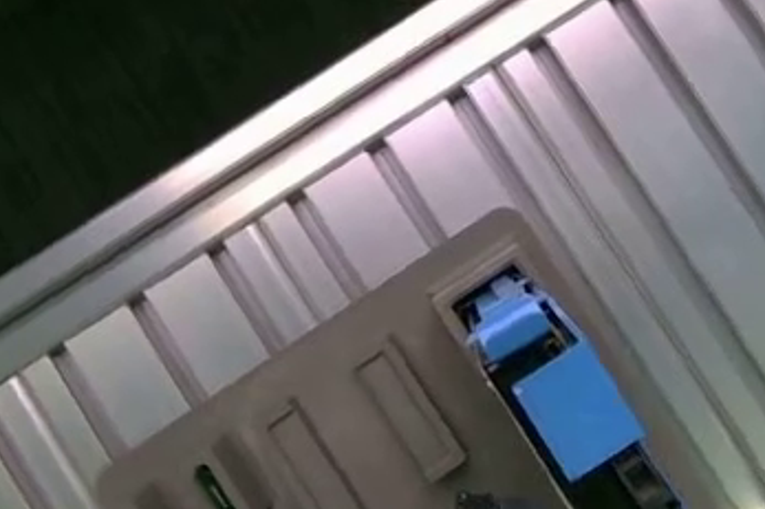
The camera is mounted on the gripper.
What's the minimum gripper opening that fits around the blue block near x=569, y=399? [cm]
2.1
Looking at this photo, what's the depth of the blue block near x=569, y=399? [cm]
20.2
